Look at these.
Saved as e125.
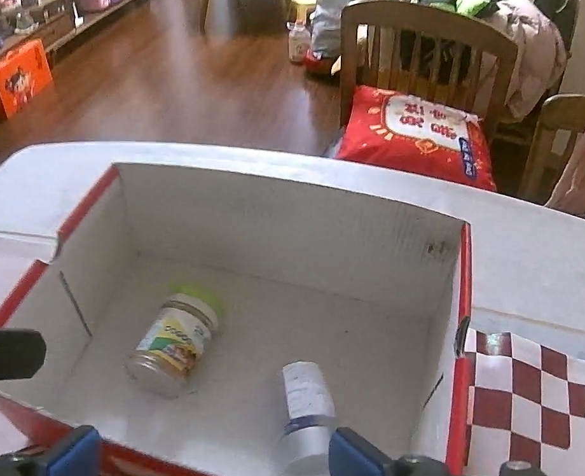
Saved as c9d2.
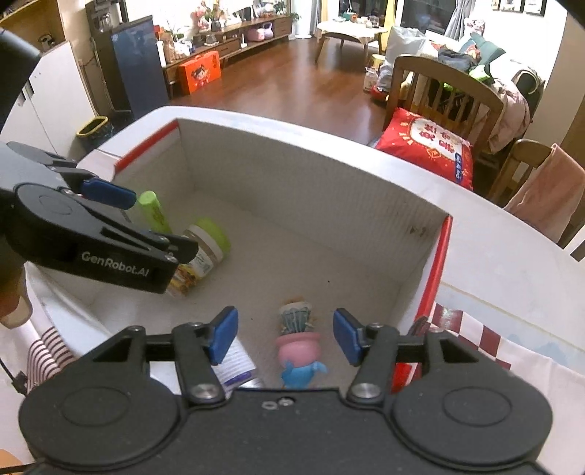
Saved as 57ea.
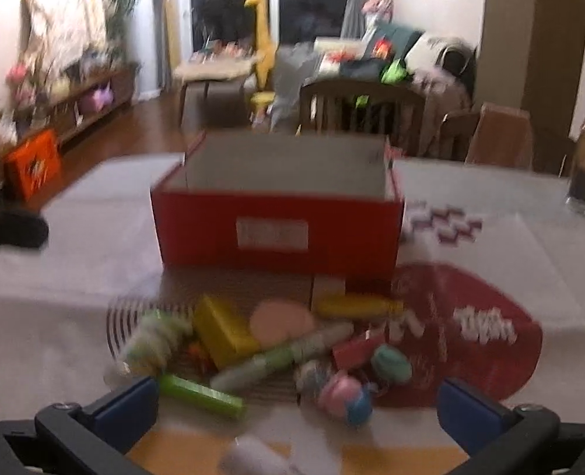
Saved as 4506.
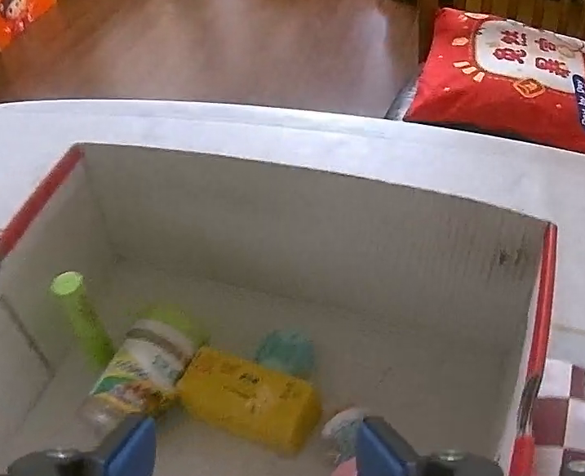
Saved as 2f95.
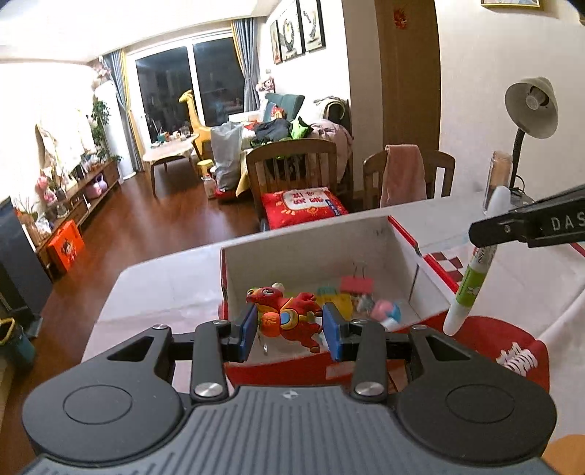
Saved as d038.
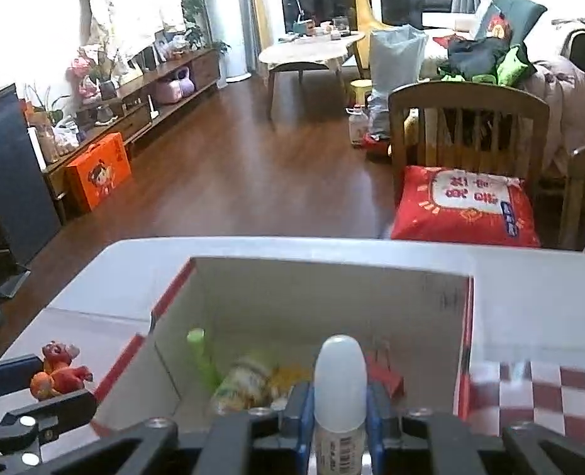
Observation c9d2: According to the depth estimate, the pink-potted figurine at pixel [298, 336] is 20 cm from the camera.
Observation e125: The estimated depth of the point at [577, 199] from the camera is 83 cm.
